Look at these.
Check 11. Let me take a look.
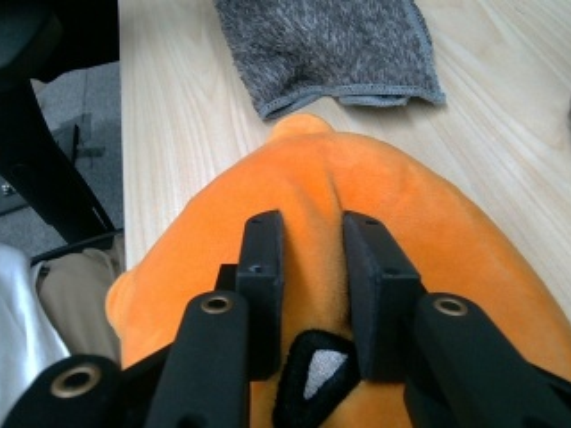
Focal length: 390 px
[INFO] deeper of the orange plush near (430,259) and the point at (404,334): the orange plush near (430,259)
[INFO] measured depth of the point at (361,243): 8.3 cm
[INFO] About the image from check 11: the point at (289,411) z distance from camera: 7.6 cm
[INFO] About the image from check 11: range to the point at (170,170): 24.3 cm
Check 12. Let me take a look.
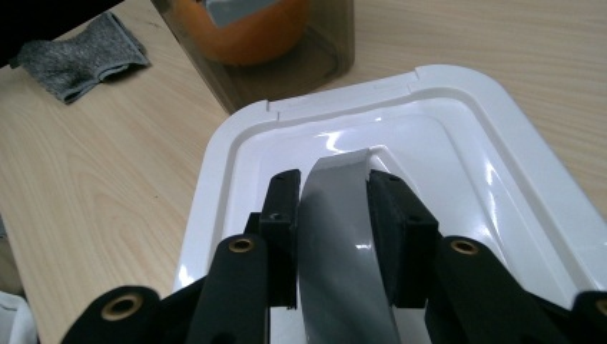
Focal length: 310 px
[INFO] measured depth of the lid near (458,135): 16.4 cm
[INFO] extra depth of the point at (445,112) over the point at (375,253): 9.8 cm
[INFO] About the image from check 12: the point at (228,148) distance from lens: 18.1 cm
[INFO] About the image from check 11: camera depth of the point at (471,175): 20.0 cm
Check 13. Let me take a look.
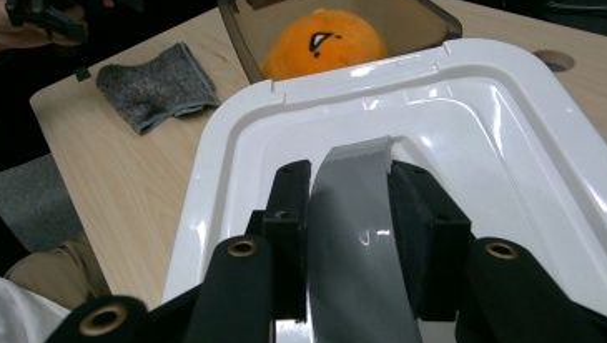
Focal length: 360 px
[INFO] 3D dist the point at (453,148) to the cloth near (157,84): 40.5 cm
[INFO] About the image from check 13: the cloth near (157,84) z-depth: 45.9 cm
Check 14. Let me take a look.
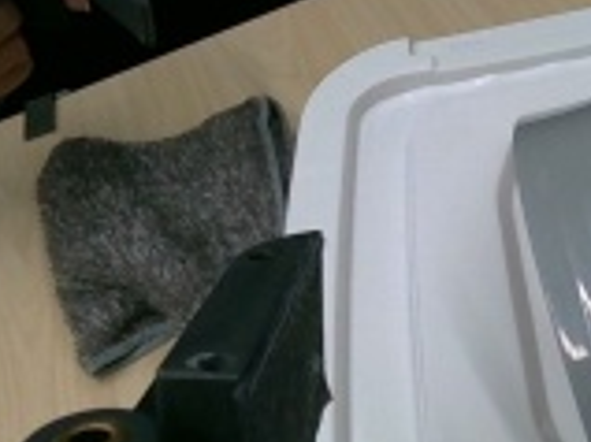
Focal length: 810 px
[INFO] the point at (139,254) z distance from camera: 38.7 cm
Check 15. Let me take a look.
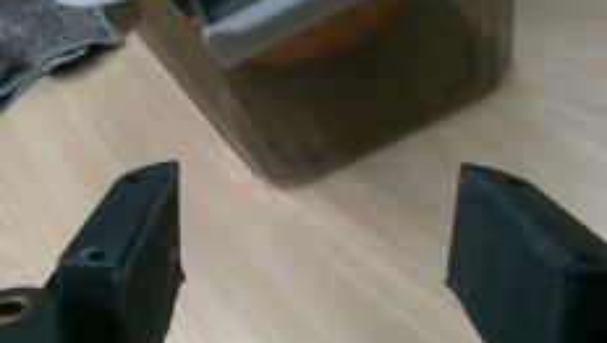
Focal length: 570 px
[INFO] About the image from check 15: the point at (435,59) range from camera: 21.7 cm
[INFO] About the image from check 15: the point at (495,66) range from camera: 23.6 cm
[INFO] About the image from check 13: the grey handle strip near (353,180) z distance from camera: 9.0 cm
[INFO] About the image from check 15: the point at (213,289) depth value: 23.2 cm
